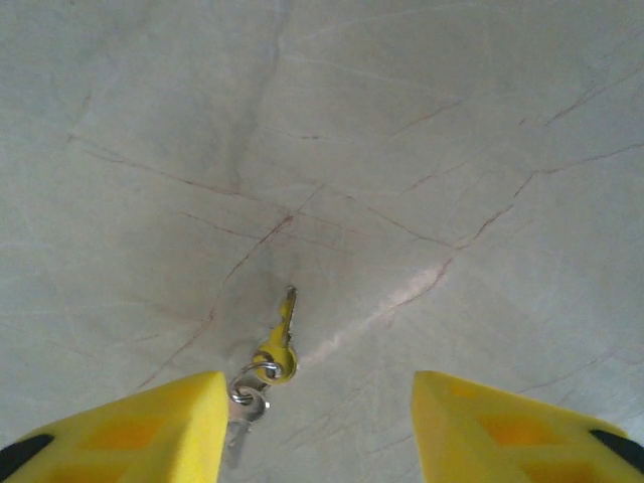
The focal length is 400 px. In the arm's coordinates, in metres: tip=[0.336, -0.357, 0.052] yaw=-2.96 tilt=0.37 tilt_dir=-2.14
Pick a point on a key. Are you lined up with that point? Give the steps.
Key: at (280, 337)
Spot straight below the gripper: (294, 340)
Offset right in the picture: about -0.004 m
Offset up in the picture: about 0.002 m
Picture right, in the arm's axes = (cos(yaw), sin(yaw)) = (cos(-2.96), sin(-2.96)) = (-0.984, -0.181)
Picture up, in the arm's axes = (-sin(yaw), cos(yaw)) = (0.181, -0.984)
Move = offset right * picture right + offset up * picture up = -0.004 * (-0.984, -0.181) + 0.002 * (0.181, -0.984) = (0.004, -0.001) m
New position = tip + move = (0.336, -0.357) + (0.004, -0.001) = (0.340, -0.358) m
Length of the move = sqrt(0.004^2 + (-0.001)^2) = 0.004 m
Lined up (within 0.02 m)? 0.004 < 0.02, so yes
